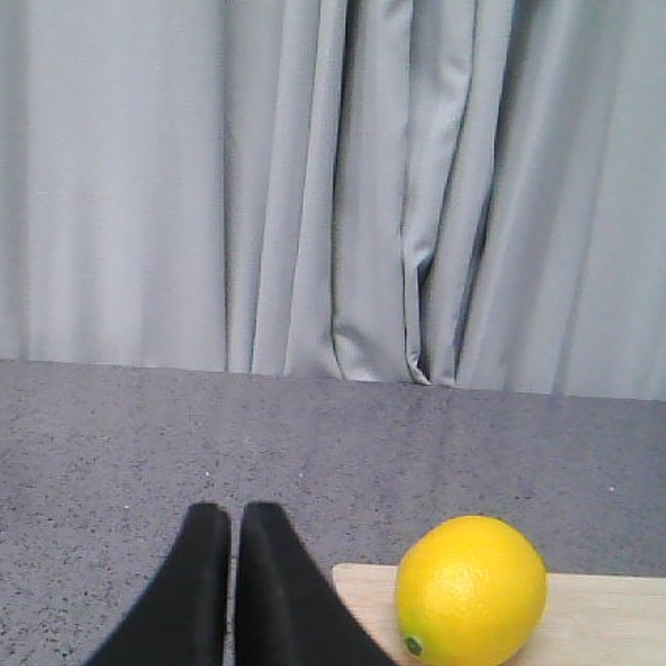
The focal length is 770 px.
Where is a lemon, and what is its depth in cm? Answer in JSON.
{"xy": [474, 580], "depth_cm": 36.5}
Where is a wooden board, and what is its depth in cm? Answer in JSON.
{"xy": [627, 663], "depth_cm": 40.2}
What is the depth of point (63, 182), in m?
0.712
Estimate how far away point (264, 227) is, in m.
0.722
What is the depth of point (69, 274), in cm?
74.1
